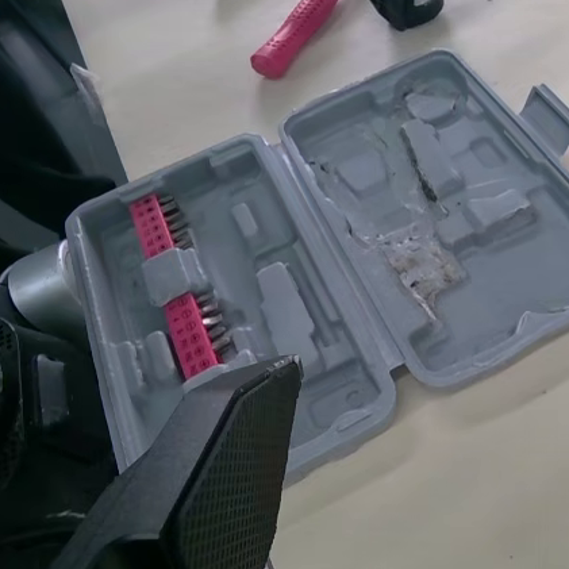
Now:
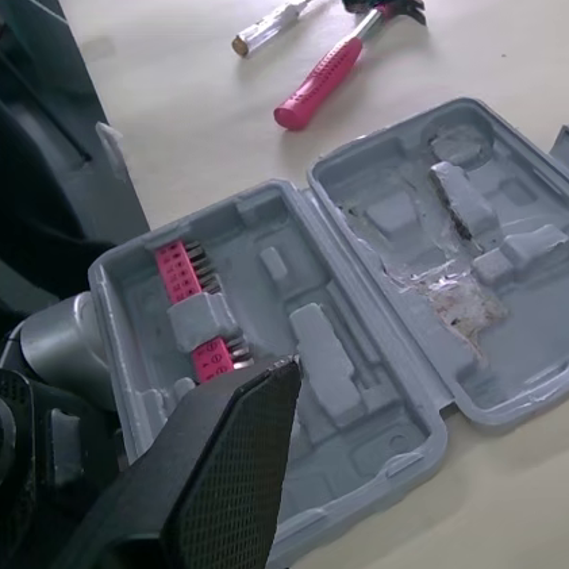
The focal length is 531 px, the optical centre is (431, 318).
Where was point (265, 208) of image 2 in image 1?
[237, 163]
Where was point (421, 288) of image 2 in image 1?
[385, 249]
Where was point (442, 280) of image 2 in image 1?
[406, 241]
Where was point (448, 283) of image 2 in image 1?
[411, 245]
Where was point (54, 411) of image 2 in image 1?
[40, 357]
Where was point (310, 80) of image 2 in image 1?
[288, 24]
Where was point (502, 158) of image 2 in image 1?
[474, 116]
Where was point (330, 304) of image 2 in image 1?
[296, 263]
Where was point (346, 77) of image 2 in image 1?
[326, 21]
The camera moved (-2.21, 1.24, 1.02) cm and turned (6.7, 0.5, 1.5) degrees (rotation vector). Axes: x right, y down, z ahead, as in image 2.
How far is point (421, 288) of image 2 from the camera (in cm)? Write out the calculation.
In image 1: (385, 249)
Lens distortion: small
With the camera's turn undone = (385, 249) rotated by (-6.7, -0.5, -1.5) degrees = (380, 313)
Disparity in x = 380 - 421 = -41 px
Pixels from centre = 380 - 431 = -51 px
Depth = (focal length * move right - pixels from centre * move ahead) / disparity = (531 * (-2.21) - (-51) * 1.02) / (-41) = (-1173.51 - (-52.02)) / (-41) = -1121.49 / (-41) = 27.4 cm
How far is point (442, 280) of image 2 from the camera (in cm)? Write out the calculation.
In image 1: (406, 241)
Lens distortion: small
With the camera's turn undone = (406, 241) rotated by (-6.7, -0.5, -1.5) degrees = (400, 304)
Disparity in x = 400 - 442 = -42 px
Pixels from centre = 400 - 431 = -31 px
Depth = (focal length * move right - pixels from centre * move ahead) / disparity = (531 * (-2.21) - (-31) * 1.02) / (-42) = (-1173.51 - (-31.62)) / (-42) = -1141.89 / (-42) = 27.2 cm
